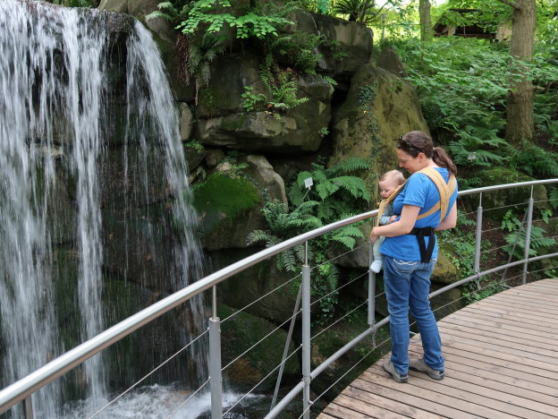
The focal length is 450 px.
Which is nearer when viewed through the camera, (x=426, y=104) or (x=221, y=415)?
(x=221, y=415)

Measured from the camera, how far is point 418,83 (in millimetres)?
8823

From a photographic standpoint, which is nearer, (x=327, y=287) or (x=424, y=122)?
(x=327, y=287)

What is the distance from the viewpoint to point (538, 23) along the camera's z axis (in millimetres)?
13312

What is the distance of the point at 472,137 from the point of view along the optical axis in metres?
8.94

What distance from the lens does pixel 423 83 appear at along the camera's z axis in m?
8.85

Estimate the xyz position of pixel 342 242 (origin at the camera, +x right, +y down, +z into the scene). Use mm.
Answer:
(920, 477, 6621)

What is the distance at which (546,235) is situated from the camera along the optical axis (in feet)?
27.5

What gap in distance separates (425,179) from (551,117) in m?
9.99

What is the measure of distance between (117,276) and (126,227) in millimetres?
706

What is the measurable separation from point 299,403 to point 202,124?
433 centimetres

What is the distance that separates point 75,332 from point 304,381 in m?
4.24

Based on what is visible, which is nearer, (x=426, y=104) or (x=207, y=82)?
(x=207, y=82)

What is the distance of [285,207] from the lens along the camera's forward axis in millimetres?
6864

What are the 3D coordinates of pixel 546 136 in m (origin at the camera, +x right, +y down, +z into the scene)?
(6.09, -1.66, 10.34)

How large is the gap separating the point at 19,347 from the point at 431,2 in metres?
14.7

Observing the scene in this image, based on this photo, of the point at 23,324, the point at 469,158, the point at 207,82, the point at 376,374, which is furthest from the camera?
the point at 469,158

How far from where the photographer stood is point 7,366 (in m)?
5.61

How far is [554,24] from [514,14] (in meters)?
5.60

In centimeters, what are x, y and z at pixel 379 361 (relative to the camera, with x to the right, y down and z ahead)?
(83, 125, 374)

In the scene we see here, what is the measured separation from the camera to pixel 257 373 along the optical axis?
253 inches

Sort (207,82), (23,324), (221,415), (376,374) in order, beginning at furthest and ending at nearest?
(207,82)
(23,324)
(376,374)
(221,415)

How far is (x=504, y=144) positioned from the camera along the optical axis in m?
9.57
